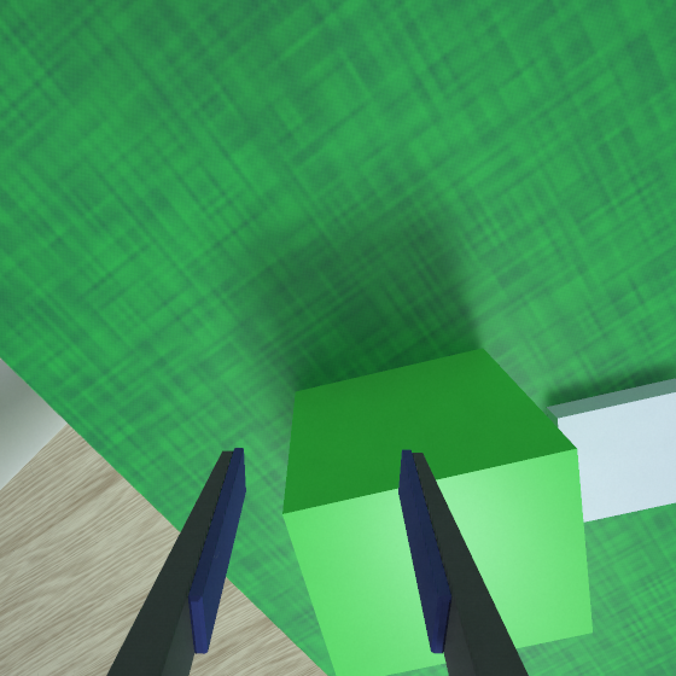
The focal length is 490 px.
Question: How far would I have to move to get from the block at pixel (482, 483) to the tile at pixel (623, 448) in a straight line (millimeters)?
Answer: roughly 104 mm

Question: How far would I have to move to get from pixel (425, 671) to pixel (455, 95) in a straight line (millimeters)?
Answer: roughly 255 mm

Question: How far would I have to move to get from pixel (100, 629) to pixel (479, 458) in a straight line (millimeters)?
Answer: roughly 1236 mm

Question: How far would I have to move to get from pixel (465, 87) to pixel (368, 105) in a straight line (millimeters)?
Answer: roughly 31 mm

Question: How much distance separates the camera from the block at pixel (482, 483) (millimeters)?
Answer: roughly 119 mm

